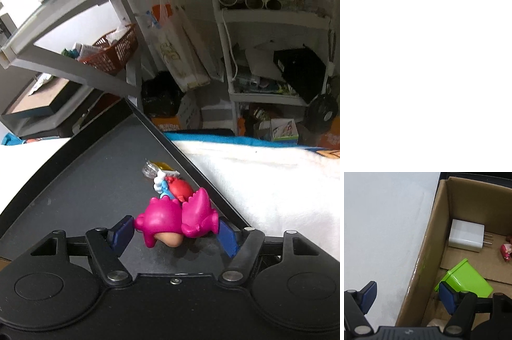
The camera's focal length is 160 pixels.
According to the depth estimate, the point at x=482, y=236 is 0.193 m from the camera.
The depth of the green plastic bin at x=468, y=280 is 0.164 m.
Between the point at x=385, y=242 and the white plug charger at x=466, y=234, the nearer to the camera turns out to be the white plug charger at x=466, y=234.
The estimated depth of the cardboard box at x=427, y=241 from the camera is 0.131 m.
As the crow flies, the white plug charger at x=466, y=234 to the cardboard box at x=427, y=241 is 0.083 m.
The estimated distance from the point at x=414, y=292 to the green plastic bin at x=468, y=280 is 0.066 m.
